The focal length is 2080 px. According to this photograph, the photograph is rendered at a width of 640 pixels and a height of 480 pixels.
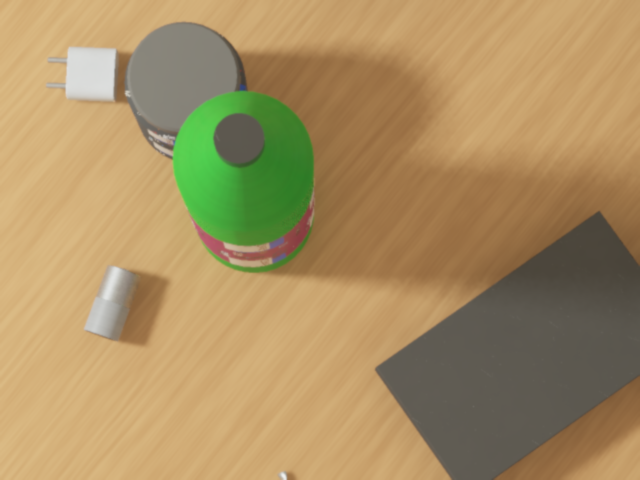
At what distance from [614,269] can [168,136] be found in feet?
1.09

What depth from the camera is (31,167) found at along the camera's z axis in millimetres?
1527

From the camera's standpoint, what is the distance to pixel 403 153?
5.016 ft

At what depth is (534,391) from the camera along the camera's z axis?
4.834 feet

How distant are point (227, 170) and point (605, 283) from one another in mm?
363

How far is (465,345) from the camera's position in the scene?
58.17 inches

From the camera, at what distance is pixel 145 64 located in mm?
1418

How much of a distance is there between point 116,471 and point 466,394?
10.17 inches

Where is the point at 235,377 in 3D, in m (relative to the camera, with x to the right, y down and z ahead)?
(-0.061, 0.100, 1.507)

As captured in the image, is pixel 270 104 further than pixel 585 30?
No

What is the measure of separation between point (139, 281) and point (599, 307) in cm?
33.1

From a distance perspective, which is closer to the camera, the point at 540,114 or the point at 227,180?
the point at 227,180

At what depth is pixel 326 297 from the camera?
151.5 cm

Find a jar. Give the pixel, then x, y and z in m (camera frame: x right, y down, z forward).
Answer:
(178, 78), at (-0.096, -0.110, 1.417)

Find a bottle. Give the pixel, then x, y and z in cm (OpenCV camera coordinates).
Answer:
(247, 180), at (-4.3, -3.6, 124.5)

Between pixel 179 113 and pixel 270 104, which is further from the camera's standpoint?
pixel 179 113

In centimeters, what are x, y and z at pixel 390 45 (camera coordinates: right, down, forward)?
(5.2, -14.4, 153.9)

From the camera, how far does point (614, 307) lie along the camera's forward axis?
148.1cm

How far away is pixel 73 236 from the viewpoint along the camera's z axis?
1.52 m
